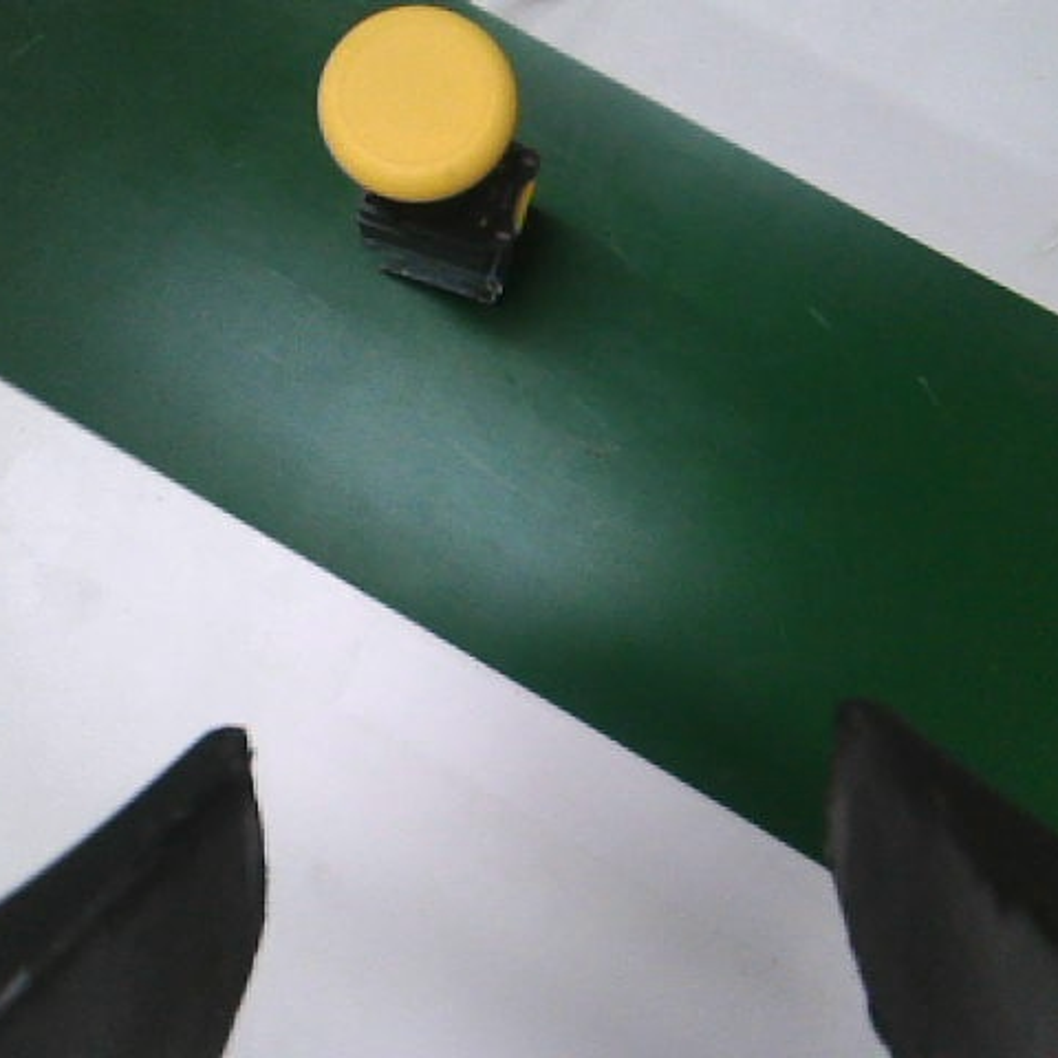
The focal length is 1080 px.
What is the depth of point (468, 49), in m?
0.199
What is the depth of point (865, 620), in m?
0.267
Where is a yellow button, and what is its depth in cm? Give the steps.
Position in the image: (419, 100)
Edges: (318, 104), (516, 104)
Size in pixels = 516 - 318 = 198 px
Physical size: about 3.6 cm
Depth = focal length * physical size / size in pixels = 1080 * 3.6 / 198 = 19.6 cm
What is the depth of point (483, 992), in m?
0.324
